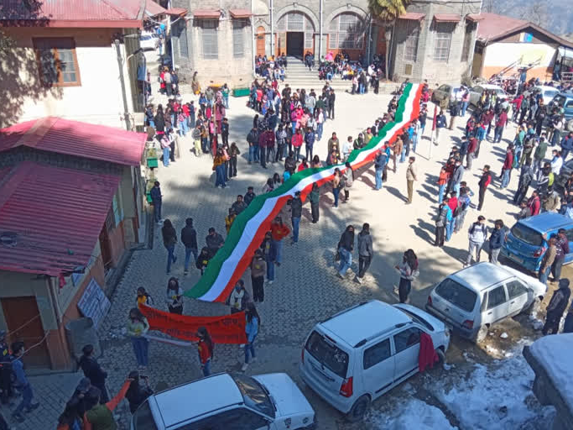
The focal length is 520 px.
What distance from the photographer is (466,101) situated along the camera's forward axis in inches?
1130

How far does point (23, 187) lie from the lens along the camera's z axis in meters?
11.6

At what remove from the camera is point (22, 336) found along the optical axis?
10.1 m

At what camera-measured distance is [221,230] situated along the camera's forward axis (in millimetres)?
16241

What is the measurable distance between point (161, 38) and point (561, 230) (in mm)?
32550

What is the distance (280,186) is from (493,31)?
94.0 ft

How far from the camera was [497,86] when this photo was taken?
32.0 meters

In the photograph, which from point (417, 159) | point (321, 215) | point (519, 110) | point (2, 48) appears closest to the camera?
point (2, 48)

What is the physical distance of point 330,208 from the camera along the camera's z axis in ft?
58.8

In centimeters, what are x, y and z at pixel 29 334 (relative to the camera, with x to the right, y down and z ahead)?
(-499, 233, 1016)

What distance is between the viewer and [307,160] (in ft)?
71.5

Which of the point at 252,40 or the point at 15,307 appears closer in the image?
the point at 15,307

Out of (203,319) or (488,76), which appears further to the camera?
(488,76)

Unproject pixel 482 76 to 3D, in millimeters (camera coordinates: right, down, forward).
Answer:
(14437, -10210, 38069)

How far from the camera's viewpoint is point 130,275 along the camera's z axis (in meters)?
13.9

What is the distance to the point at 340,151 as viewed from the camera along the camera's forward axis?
73.0 ft

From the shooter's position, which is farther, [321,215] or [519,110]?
[519,110]

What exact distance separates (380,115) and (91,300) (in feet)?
68.7

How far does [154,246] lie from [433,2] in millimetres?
24700

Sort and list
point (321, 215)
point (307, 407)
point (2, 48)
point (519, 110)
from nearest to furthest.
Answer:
point (307, 407)
point (2, 48)
point (321, 215)
point (519, 110)

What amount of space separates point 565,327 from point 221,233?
377 inches

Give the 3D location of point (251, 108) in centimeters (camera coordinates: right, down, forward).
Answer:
(-200, -601, 2948)

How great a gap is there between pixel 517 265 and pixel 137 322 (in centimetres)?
1039
